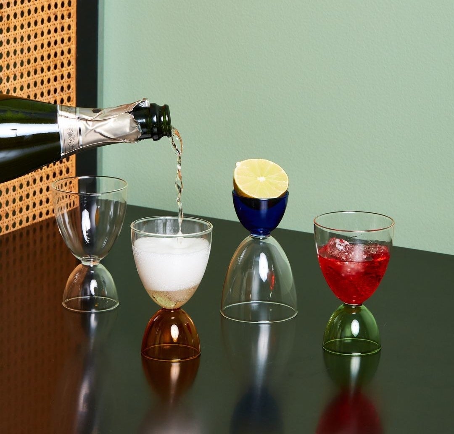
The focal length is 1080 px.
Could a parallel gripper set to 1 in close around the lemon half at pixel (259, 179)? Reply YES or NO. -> NO
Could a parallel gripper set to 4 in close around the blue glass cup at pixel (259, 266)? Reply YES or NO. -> YES
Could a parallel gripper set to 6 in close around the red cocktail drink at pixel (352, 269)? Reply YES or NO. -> YES
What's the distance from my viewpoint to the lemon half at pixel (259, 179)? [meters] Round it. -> 1.14 m
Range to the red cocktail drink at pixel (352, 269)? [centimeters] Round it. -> 104 cm
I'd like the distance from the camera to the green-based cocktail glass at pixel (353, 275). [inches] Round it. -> 41 in
